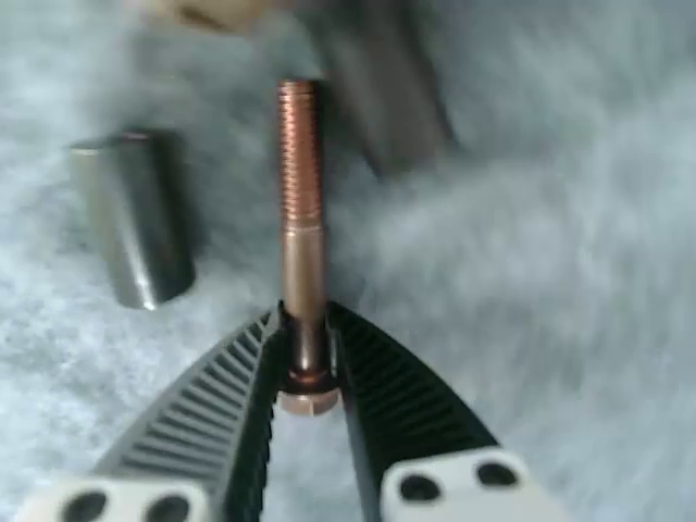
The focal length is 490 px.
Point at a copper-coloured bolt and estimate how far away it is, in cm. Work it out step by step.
Location: (310, 380)
Endpoints: (307, 81), (309, 413)
Size in pixels = sqrt((309 - 307)^2 + (413 - 81)^2) = 332 px
Actual size: about 7.3 cm
Distance = focal length * actual size / size in pixels = 490 * 7.3 / 332 = 10.8 cm
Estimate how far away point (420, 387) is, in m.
0.095
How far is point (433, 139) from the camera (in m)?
0.096
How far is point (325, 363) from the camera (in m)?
0.116
